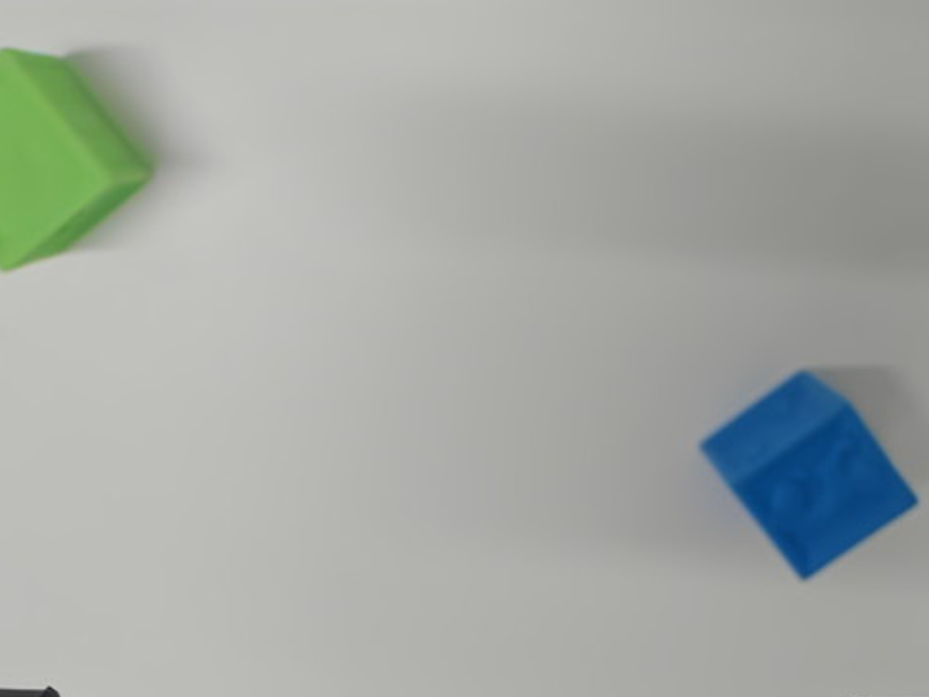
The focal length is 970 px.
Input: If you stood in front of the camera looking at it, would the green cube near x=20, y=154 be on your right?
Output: yes
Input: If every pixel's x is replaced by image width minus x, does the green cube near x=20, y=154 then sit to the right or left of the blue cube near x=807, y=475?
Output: right
